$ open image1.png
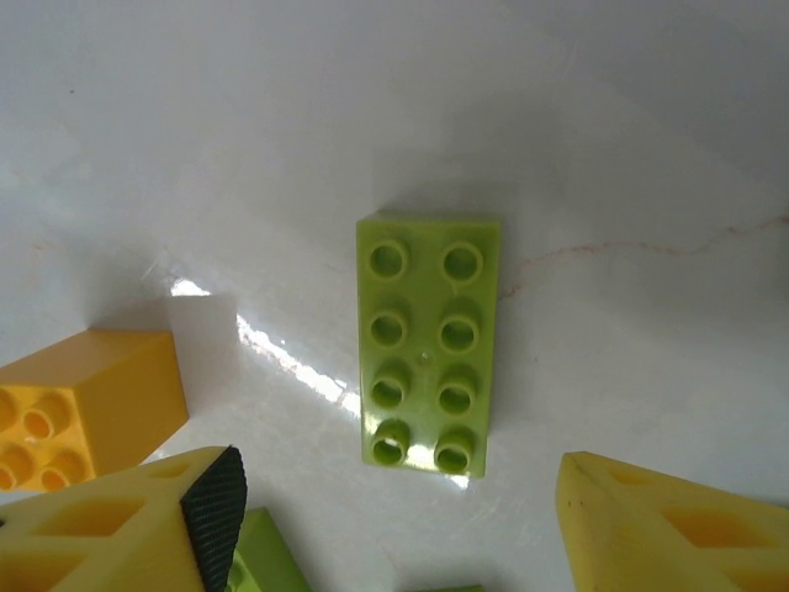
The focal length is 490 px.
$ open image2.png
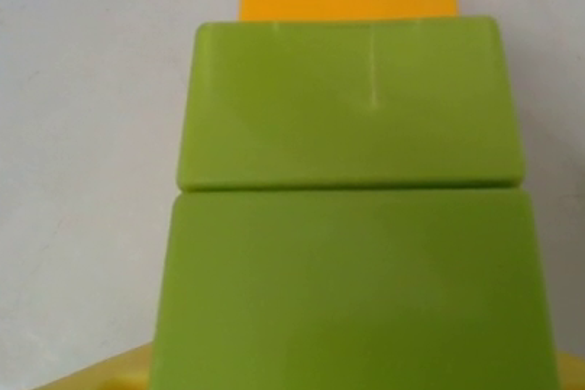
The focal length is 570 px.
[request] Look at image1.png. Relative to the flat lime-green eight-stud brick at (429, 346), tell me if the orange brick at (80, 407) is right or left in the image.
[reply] Left
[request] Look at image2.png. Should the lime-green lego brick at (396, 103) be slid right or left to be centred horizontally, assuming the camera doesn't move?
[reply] Left
